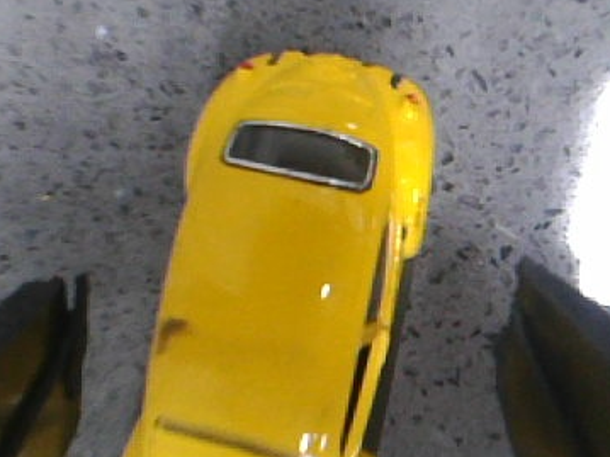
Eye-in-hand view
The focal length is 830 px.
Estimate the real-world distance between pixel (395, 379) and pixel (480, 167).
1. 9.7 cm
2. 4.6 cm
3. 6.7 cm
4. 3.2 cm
2.
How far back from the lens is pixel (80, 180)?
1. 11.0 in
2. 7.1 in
2.
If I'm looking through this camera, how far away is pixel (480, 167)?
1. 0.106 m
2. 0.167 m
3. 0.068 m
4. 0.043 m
2.
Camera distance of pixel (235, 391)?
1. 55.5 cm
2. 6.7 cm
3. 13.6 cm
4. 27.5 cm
3.
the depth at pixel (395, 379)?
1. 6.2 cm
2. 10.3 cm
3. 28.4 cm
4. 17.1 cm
4.
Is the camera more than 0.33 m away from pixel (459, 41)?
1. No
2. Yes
1.
